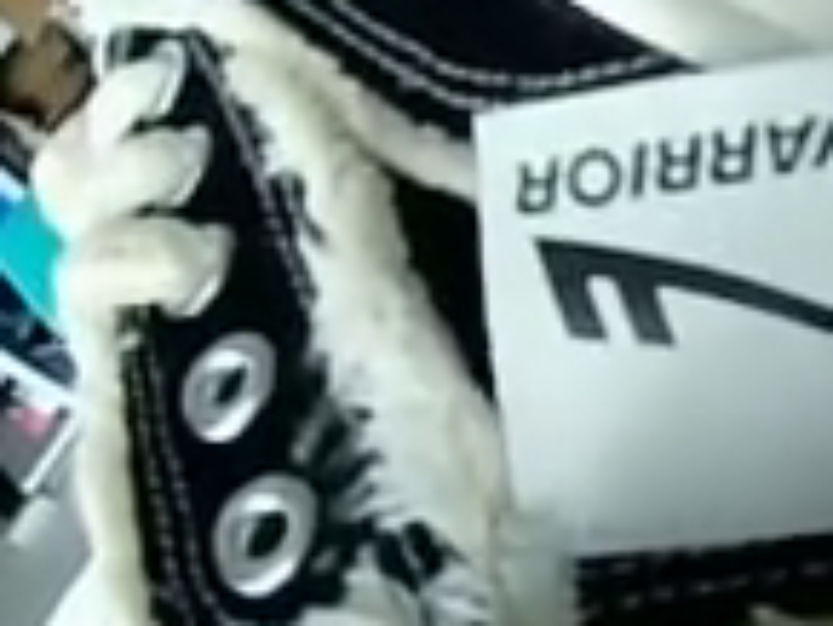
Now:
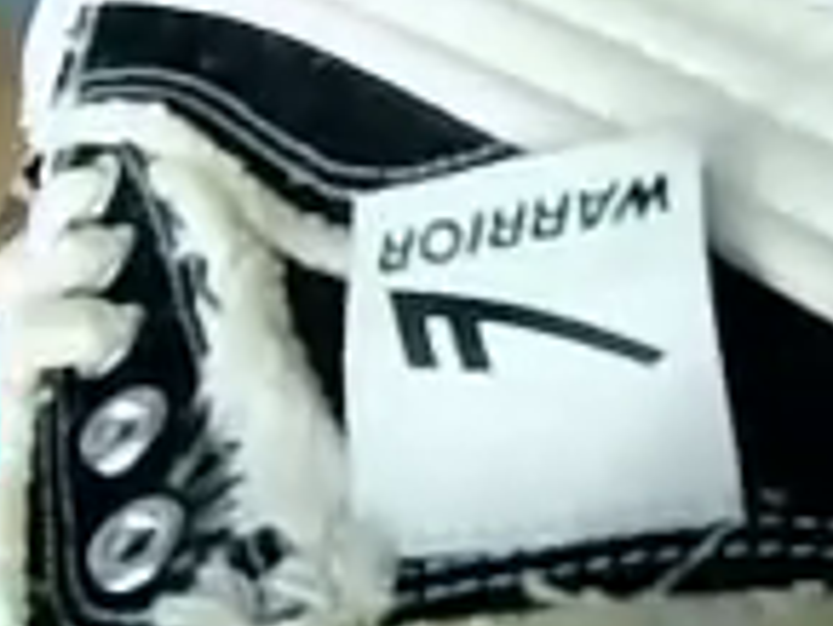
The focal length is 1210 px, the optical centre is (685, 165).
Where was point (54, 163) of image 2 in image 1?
[109, 51]
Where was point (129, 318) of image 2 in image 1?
[216, 244]
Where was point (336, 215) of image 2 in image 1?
[456, 127]
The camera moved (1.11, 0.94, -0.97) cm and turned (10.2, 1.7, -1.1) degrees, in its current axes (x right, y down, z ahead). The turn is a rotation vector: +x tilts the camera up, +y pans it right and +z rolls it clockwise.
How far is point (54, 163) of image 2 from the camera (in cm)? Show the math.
Match in image 1: (109, 51)
Lens distortion: too large to triangulate
Estimated depth ≈ 15.4 cm
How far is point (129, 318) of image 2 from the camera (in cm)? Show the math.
Match in image 1: (216, 244)
Lens distortion: too large to triangulate
Estimated depth ≈ 13.3 cm
